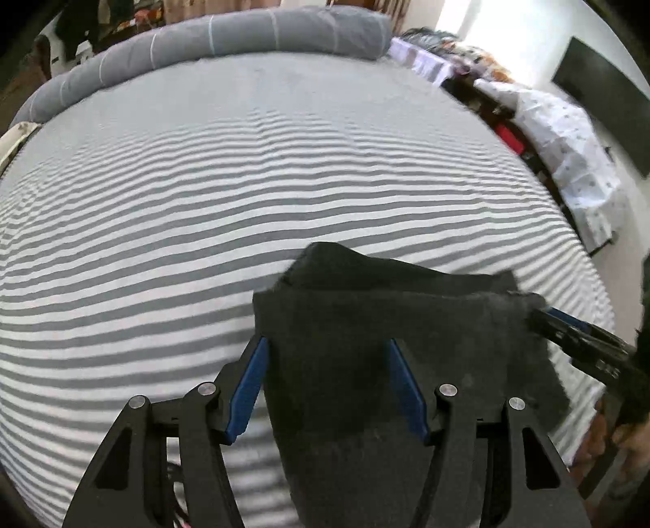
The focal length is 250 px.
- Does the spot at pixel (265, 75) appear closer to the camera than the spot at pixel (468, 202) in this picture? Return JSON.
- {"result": false}
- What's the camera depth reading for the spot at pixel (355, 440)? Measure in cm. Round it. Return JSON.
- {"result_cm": 11}
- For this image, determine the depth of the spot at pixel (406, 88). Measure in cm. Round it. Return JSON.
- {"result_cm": 53}
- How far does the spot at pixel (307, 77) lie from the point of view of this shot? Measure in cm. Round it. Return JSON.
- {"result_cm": 43}
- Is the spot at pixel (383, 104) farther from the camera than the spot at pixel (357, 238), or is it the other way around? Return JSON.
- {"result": "spot at pixel (383, 104)"}
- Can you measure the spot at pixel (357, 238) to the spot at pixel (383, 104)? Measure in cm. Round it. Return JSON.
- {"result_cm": 37}
